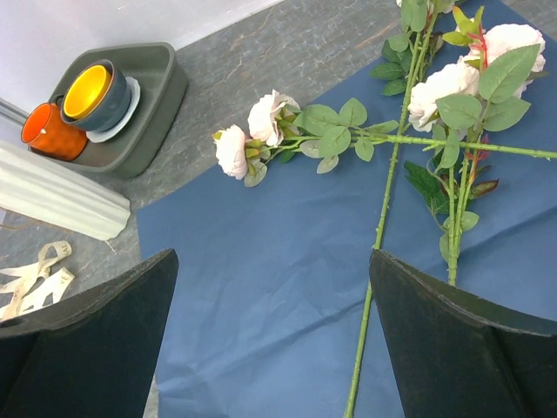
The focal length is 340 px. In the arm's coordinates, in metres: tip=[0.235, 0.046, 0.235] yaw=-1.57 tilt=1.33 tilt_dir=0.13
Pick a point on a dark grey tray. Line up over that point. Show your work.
Dark grey tray: at (126, 154)
Spot straight below the gripper: (380, 315)
Gap right in the image ≈ -0.337 m
Gap up in the image ≈ 0.253 m
Image right, in the arm's axes = (cos(yaw), sin(yaw)) = (cos(-1.57), sin(-1.57)) = (0.001, -1.000)
Image up, in the arm's axes = (-sin(yaw), cos(yaw)) = (1.000, 0.001)
Move = gap right * image right + gap up * image up = -0.337 * (0.001, -1.000) + 0.253 * (1.000, 0.001) = (0.253, 0.337) m
Goal = tip + move = (0.235, 0.046) + (0.253, 0.337) = (0.488, 0.383) m
Distance to move = sqrt(0.253^2 + 0.337^2) = 0.421 m
Already lined up (within 0.02 m)? 0.421 >= 0.02, so no
